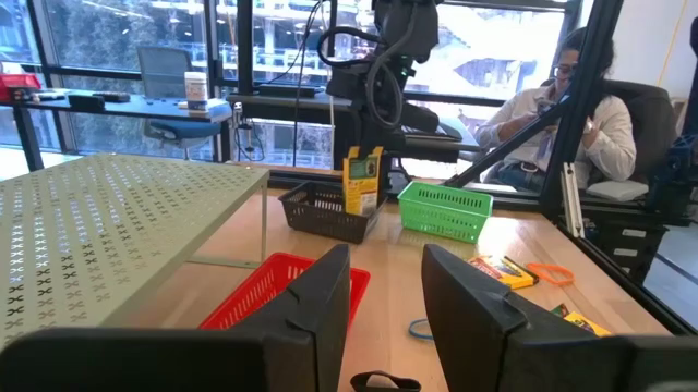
What translation, sideways and vertical only, points the jaws at the red basket at column 279, row 270? Reply in plain English.
Answer: 3.6 inches left and 6.0 inches down in the gripper's own frame.
please estimate depth for the red basket at column 279, row 270
Reply in plain English.
Answer: Its depth is about 15.5 inches.
